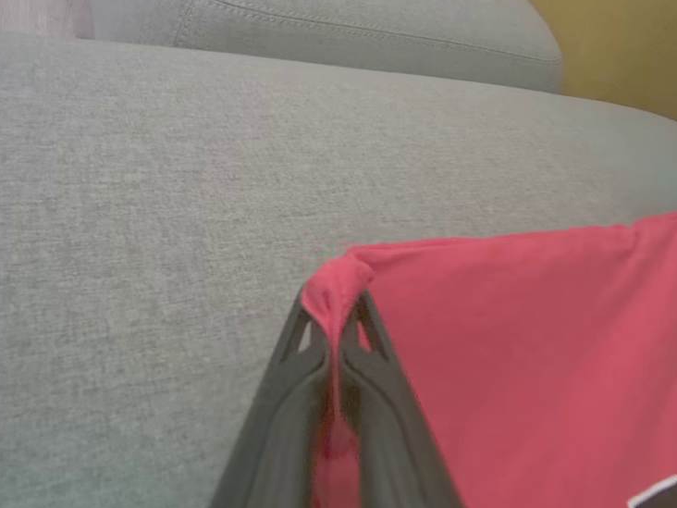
Question: How far from the camera would you say pixel (49, 66) is?
Answer: 0.219 metres.

Question: Need depth of pixel (119, 217) from the camera.
Answer: 0.173 metres.

Question: From this vantage point, how far off is pixel (176, 346)?
Answer: 0.150 metres.

Question: Can you tell how far pixel (520, 386) is from the camera?
Answer: 0.165 metres.

Question: I need to know if pixel (615, 119) is closer than 0.3 metres to the camera. (Y/N)
Answer: N.

